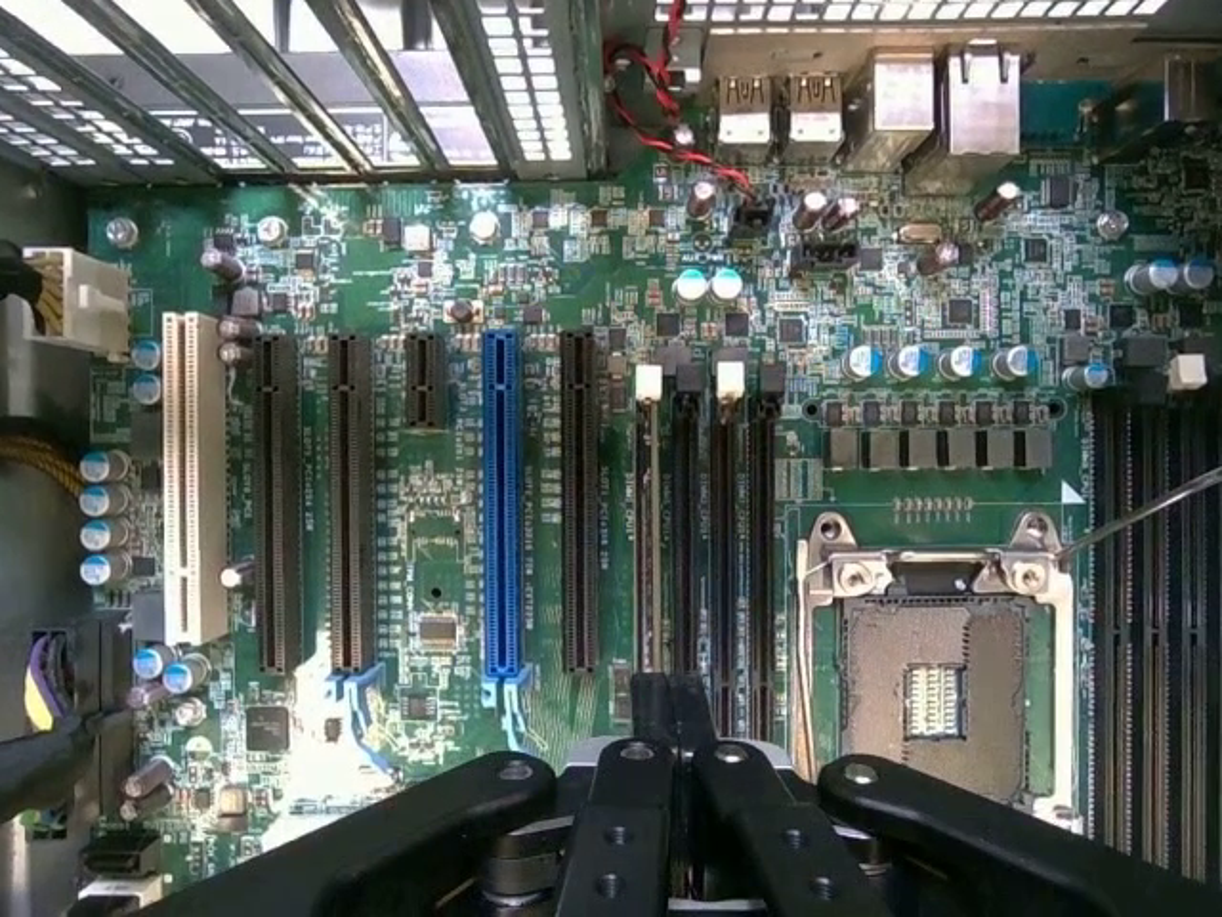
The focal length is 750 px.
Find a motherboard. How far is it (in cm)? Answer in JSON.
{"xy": [482, 453], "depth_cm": 20.5}
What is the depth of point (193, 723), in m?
0.205
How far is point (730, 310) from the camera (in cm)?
20.4
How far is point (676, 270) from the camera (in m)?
0.204
